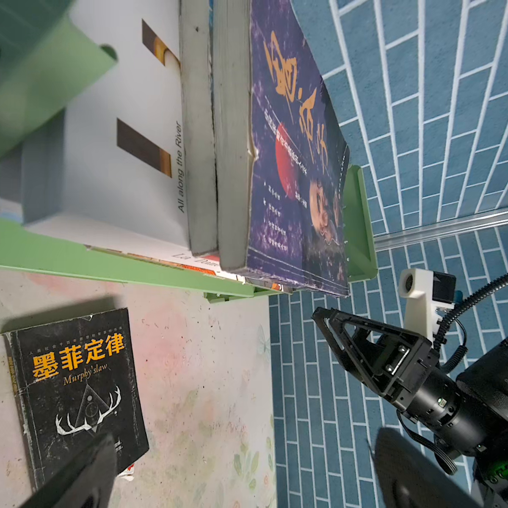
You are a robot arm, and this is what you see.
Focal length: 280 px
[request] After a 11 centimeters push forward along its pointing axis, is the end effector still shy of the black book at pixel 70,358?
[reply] yes
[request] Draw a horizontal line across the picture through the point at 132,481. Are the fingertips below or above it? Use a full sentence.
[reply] The fingertips appear above the point at 132,481 in the picture.
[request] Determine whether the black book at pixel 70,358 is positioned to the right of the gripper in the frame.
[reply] no
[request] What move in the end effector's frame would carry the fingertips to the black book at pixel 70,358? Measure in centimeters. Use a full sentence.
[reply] The fingertips will meet the black book at pixel 70,358 after a gripper-frame move of 21.8 centimeters to the left, 16.1 centimeters down and 22.3 centimeters forward.
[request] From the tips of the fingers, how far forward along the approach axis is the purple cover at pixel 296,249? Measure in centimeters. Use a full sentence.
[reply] Counting only the direction the gripper points, the purple cover at pixel 296,249 is ahead of the jaw tips by 9.7 centimeters.
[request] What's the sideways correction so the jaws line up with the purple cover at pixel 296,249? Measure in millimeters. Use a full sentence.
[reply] In the left-right direction, the purple cover at pixel 296,249 is displaced from the claw by 33 millimeters to the right.
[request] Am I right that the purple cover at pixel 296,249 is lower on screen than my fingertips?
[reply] No.
